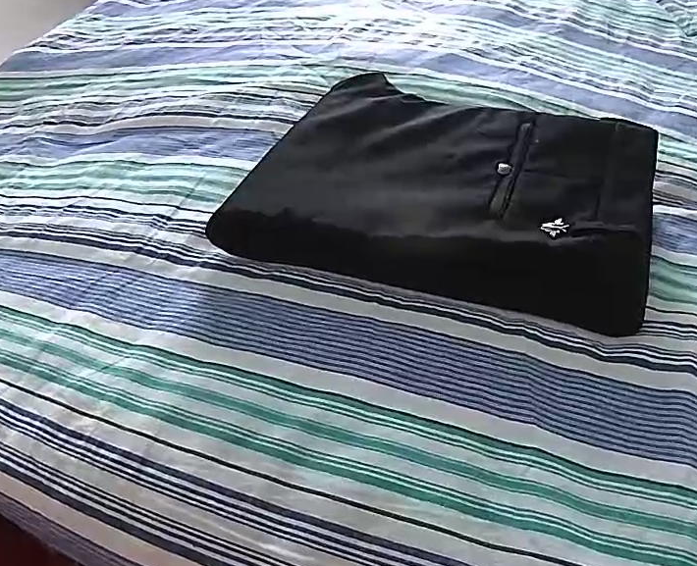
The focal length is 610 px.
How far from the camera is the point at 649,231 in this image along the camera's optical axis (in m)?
0.366

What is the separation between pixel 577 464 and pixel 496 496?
50 mm

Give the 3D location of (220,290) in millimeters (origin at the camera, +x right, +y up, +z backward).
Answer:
(-91, -3, -426)

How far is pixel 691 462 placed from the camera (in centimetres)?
28.9

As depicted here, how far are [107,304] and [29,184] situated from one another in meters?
0.266

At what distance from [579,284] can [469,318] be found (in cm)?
7.3

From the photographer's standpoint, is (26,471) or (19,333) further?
(19,333)

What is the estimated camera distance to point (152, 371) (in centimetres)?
37.8

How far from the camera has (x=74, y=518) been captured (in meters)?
0.322

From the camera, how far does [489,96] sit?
1.921 feet

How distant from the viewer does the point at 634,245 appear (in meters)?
0.353

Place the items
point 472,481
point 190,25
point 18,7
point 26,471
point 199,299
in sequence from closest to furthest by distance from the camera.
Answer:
point 472,481, point 26,471, point 199,299, point 190,25, point 18,7

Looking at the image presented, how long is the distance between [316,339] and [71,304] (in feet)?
0.674

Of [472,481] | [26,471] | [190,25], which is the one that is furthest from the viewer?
[190,25]

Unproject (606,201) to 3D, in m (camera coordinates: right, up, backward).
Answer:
(0.172, 0.061, -0.387)

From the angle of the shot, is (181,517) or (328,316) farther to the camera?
(328,316)

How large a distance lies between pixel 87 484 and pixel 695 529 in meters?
0.349

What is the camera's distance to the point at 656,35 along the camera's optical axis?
74.7 centimetres

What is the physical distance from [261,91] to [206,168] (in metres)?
0.143

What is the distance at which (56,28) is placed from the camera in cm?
92.6

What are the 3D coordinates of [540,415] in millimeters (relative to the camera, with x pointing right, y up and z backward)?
(107, -73, -323)

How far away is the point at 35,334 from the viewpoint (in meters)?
0.420

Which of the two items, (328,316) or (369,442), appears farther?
(328,316)
